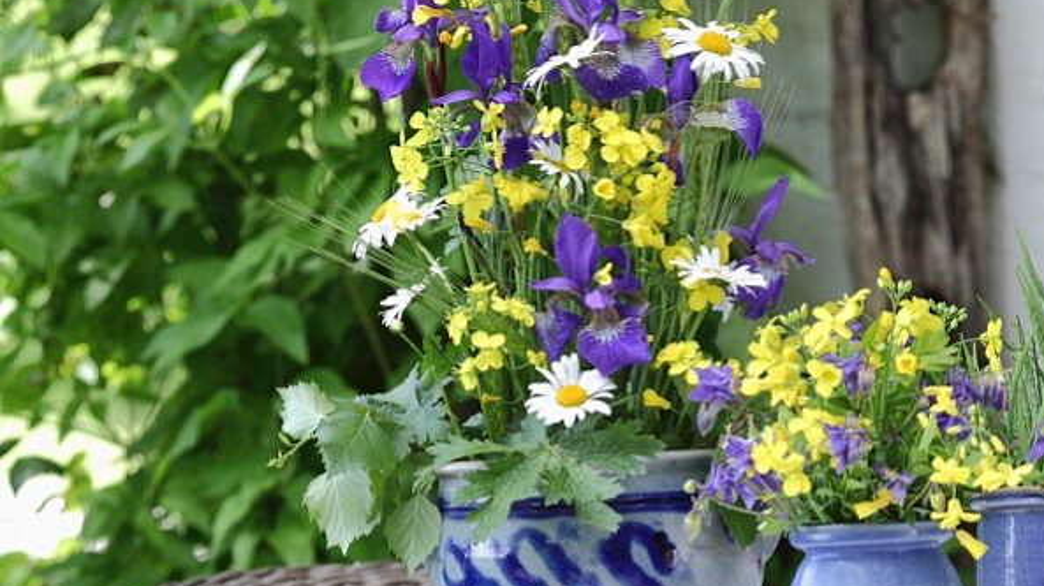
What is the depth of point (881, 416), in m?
3.462
